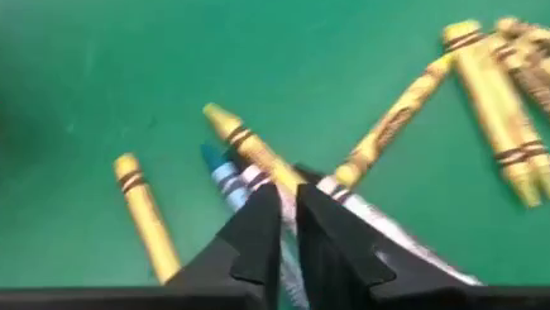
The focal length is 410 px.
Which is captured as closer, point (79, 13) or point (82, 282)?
point (82, 282)

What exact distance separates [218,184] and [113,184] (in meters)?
0.04

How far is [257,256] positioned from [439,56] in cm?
16.5

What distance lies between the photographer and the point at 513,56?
0.19 meters

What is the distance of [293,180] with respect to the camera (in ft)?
0.51

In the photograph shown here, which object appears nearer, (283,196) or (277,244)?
(277,244)

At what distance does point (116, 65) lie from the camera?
176 mm

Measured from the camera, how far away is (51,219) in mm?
146

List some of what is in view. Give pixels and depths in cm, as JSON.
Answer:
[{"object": "blue crayon", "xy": [225, 176], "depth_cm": 15.4}]

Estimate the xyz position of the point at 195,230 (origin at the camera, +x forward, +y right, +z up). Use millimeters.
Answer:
(150, -29, -28)

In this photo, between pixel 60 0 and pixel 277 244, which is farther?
pixel 60 0

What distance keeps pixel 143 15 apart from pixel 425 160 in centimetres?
14.3

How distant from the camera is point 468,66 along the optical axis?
7.41 inches

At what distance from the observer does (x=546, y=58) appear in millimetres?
200

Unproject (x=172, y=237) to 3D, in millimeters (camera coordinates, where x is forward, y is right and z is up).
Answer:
(148, -37, -30)

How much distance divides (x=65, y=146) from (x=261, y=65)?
9.0cm

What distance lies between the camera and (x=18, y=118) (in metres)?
0.16

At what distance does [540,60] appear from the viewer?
197mm
